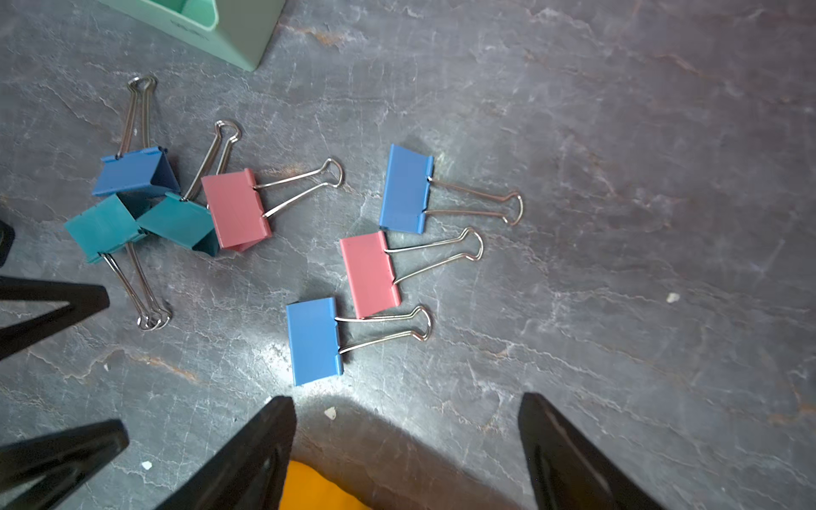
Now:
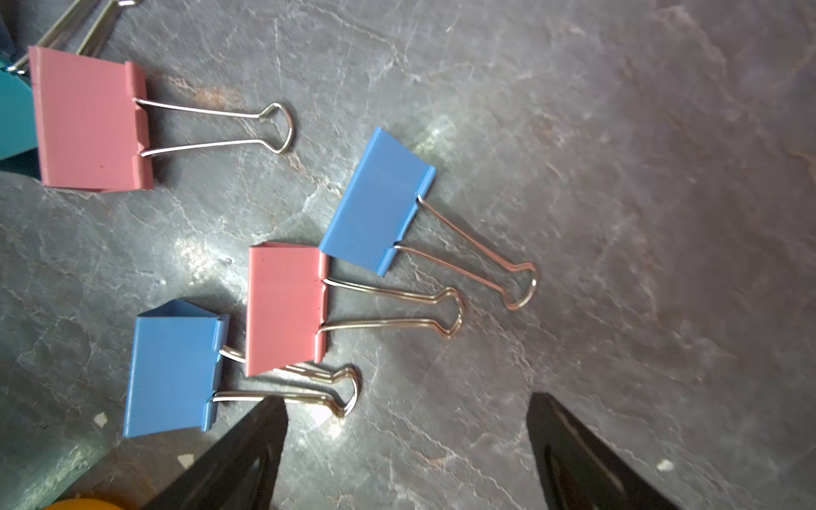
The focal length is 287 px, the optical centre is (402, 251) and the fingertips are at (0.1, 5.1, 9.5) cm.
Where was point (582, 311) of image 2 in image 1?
[562, 210]
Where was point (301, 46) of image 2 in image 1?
[333, 123]
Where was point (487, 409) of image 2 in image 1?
[523, 302]
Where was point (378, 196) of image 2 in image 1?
[403, 186]
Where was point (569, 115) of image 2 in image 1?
[504, 94]
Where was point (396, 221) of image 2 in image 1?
[419, 197]
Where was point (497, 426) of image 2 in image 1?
[535, 311]
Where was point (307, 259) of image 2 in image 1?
[374, 239]
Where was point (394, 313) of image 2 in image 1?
[437, 258]
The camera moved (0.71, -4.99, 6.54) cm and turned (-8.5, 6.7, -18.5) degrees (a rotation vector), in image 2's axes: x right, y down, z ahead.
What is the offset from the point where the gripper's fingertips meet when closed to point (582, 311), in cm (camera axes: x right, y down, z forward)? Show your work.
Match in image 1: (562, 210)
Lens distortion: small, but non-square pixels can throw off triangulation
Estimated depth ≈ 13.6 cm
Right of the camera = (x - centre x) × depth / focal length = (582 - 402) × 13.6 / 287 = 8.5 cm
Down from the camera = (y - centre y) × depth / focal length = (311 - 251) × 13.6 / 287 = 2.8 cm
Offset = (right, down, depth) - fingertips = (8.5, 2.8, 13.6) - (0.1, 5.1, 9.5) = (8.4, -2.3, 4.1) cm
Would the fingertips close on that exact spot? no
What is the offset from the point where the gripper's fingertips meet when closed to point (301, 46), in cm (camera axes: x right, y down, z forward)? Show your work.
Match in image 1: (333, 123)
Lens distortion: small, but non-square pixels can throw off triangulation
Estimated depth ≈ 13.2 cm
Right of the camera ≈ -4.7 cm
Down from the camera ≈ -8.8 cm
Offset = (right, down, depth) - fingertips = (-4.7, -8.8, 13.2) - (0.1, 5.1, 9.5) = (-4.8, -13.9, 3.7) cm
Would the fingertips close on that exact spot? no
